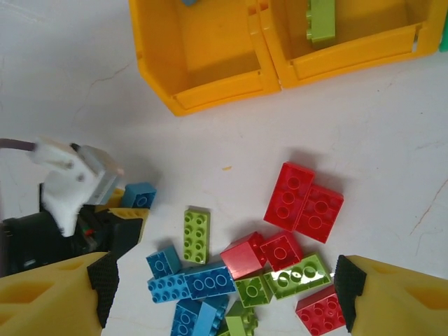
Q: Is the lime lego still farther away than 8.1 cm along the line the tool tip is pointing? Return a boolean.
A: true
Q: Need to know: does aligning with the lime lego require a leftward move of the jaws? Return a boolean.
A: false
